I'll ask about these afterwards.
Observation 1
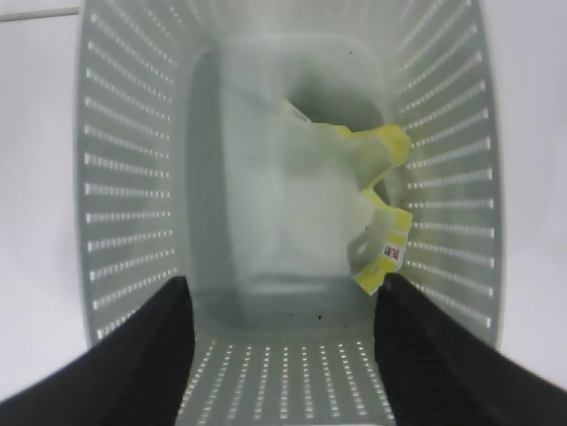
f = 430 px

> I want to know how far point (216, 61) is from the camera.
0.245 meters
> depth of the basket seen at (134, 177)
0.214 meters
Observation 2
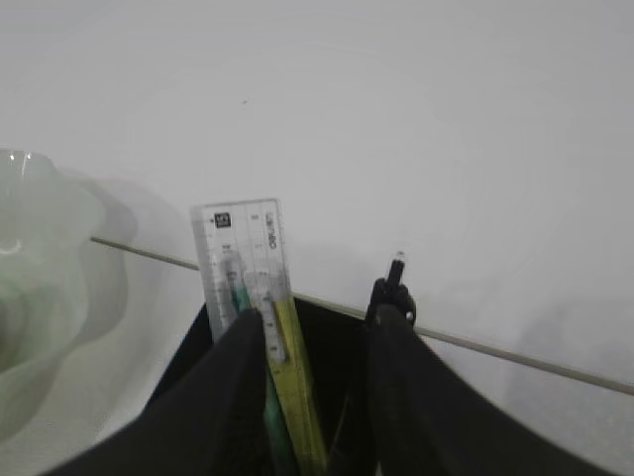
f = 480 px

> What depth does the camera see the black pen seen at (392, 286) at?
0.158 meters
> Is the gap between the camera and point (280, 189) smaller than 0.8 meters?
yep
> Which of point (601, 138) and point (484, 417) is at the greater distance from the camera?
point (601, 138)
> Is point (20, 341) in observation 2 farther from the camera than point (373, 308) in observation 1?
yep
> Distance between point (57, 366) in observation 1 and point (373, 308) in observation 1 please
0.181 meters
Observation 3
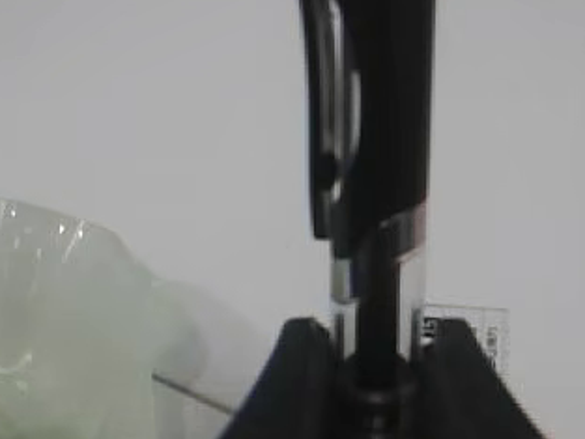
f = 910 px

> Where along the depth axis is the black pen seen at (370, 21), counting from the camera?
0.092 meters
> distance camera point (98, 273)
0.396 meters
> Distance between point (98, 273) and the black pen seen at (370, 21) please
0.319 meters
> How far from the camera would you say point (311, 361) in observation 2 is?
0.191 meters
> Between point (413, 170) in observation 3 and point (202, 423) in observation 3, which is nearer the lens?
point (413, 170) in observation 3
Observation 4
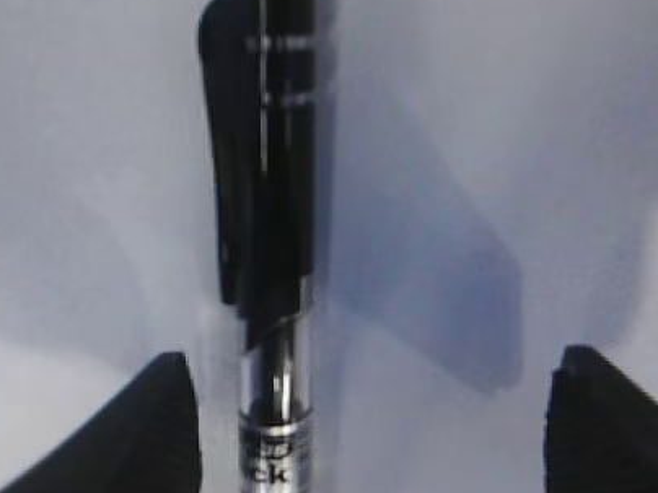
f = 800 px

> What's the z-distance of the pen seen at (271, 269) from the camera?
0.117 meters
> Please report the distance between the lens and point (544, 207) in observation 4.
0.120 meters
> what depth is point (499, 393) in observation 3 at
0.096 meters
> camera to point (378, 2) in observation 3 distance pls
0.091 meters
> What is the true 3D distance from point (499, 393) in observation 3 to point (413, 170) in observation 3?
0.025 meters
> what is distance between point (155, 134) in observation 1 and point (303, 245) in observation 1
0.100 meters
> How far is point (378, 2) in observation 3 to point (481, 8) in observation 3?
0.667 meters
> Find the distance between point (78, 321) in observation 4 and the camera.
0.133 meters
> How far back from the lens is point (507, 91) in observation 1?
0.242 meters
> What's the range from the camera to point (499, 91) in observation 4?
0.115 meters
